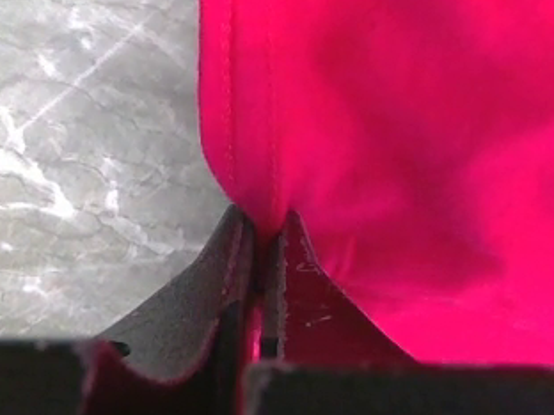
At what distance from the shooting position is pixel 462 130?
14.0 centimetres

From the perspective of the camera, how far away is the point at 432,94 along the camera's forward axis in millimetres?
136

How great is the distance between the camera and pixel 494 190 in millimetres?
150

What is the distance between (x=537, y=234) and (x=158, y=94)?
90mm

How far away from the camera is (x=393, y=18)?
12.6cm

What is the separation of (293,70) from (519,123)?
0.05 m

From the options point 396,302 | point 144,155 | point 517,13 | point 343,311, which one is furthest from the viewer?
point 396,302

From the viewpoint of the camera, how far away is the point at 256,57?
0.418 feet

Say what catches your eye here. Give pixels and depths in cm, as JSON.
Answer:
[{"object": "cloth", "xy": [531, 31], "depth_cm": 12.6}]

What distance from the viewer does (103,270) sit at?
0.17 meters

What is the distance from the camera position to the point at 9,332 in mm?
190

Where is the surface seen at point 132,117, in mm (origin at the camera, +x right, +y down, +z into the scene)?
(-30, -19, 142)

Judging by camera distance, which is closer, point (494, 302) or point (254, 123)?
point (254, 123)

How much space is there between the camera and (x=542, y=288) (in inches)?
6.59

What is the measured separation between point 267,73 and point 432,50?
32 millimetres

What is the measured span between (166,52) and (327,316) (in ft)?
0.22

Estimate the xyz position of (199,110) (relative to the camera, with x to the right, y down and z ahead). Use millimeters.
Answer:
(-15, -19, 135)
